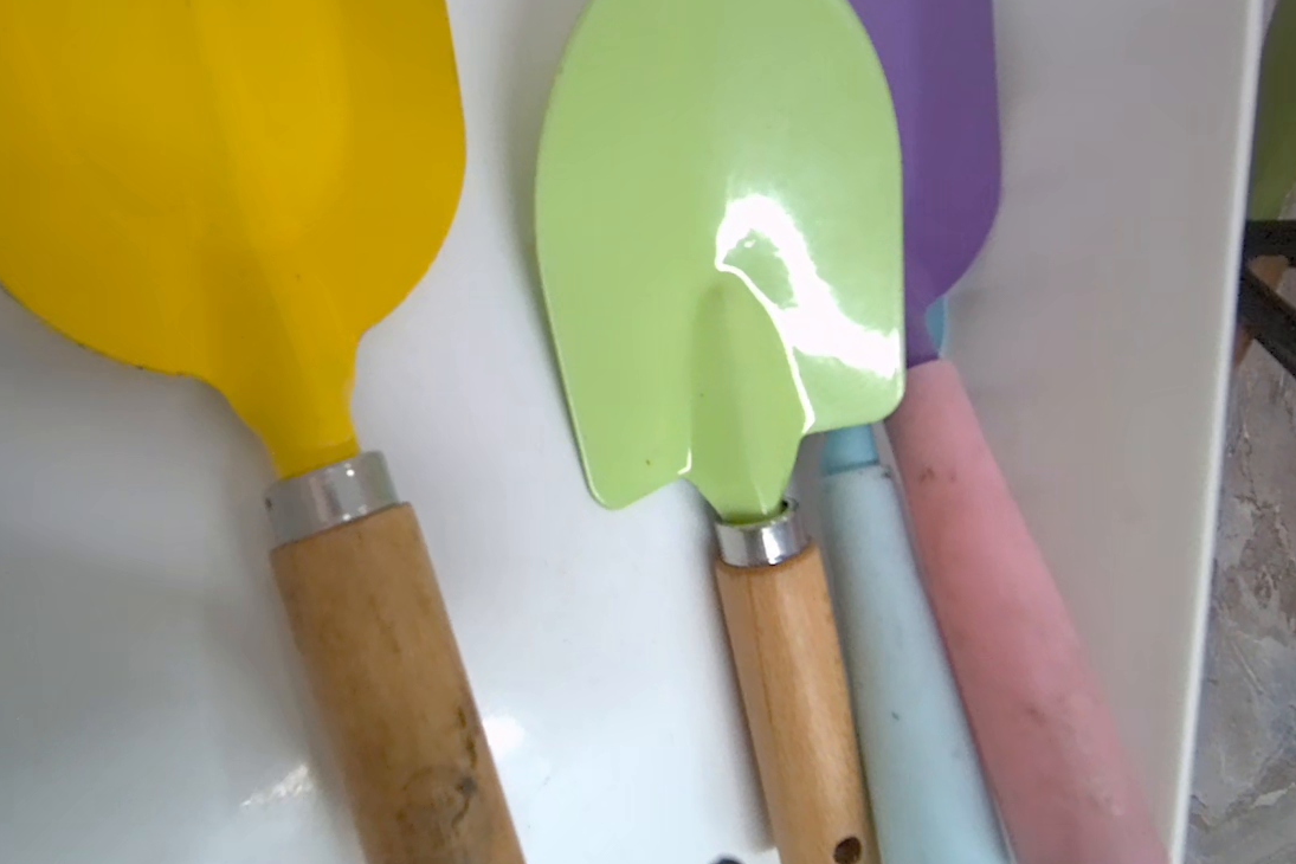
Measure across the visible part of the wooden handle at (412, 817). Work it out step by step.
Actual size ≈ 2.0 cm
Edges: (360, 834), (501, 790)
Size in the image = √((501 - 360)² + (834 - 790)²) = 148 px
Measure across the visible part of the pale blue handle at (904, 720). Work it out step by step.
Actual size ≈ 2.1 cm
Edges: (859, 733), (960, 705)
Size in the image = √((960 - 859)² + (733 - 705)²) = 105 px
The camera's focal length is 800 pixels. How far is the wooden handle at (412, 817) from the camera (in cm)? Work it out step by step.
Depth = focal length × actual size / size in the image = 800 × 2.0 / 148 = 10.8 cm
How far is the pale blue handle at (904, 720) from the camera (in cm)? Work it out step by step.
Depth = focal length × actual size / size in the image = 800 × 2.1 / 105 = 16.0 cm
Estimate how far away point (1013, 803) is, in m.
0.154
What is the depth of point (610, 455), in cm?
15.4
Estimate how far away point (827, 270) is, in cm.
15.3
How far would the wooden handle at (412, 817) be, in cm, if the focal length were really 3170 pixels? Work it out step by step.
Depth = focal length × actual size / size in the image = 3170 × 2.0 / 148 = 42.8 cm
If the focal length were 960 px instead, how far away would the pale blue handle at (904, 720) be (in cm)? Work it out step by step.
Depth = focal length × actual size / size in the image = 960 × 2.1 / 105 = 19.2 cm
